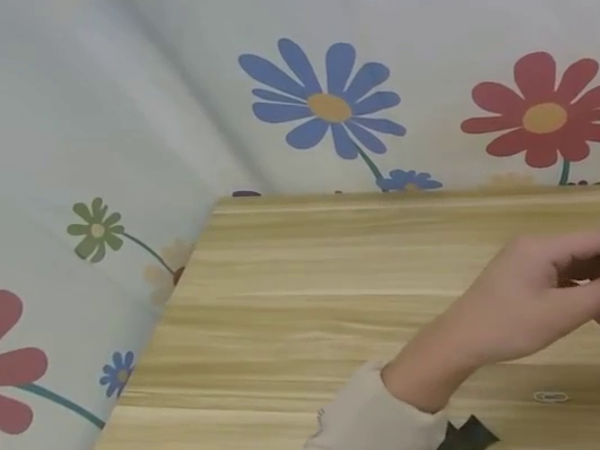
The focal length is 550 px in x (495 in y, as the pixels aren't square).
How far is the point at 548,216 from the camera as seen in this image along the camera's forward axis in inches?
21.62

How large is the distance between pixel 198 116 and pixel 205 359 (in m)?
0.279

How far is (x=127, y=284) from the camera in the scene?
0.649 m

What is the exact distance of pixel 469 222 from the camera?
0.569 meters

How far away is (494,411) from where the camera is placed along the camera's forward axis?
1.396 ft

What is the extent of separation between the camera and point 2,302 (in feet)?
1.693

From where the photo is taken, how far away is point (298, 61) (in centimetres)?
52.9

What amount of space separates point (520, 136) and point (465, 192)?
0.109 metres

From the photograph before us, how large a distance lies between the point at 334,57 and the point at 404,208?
195 mm

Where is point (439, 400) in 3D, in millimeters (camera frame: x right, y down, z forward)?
(77, 110, 301)

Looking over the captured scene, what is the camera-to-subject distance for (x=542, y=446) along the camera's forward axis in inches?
15.57

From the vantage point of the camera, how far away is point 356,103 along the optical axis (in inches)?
21.60

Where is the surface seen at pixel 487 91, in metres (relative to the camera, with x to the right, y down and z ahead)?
(0.168, -0.136, 0.493)

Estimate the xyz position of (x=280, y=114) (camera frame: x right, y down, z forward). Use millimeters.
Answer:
(-16, -123, 600)

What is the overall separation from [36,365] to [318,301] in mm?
245

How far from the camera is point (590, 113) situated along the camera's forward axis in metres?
0.487
